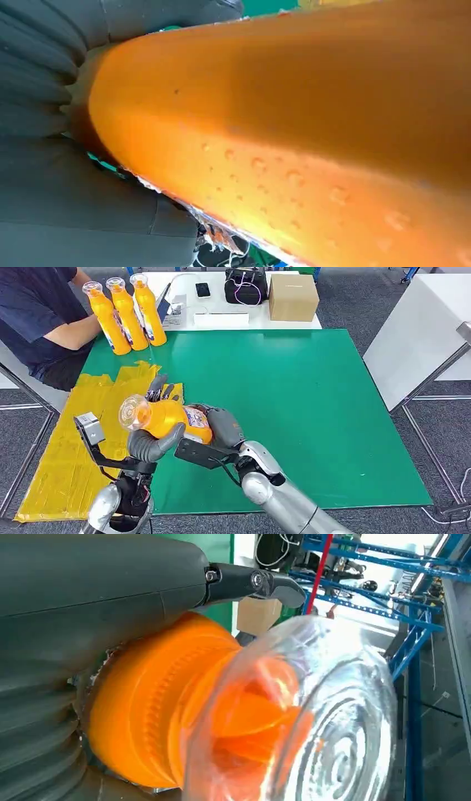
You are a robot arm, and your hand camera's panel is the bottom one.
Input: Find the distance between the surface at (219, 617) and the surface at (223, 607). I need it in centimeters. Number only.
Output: 5.1
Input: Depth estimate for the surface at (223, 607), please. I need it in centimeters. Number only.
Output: 86.0
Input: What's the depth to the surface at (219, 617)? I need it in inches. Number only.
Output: 32.9
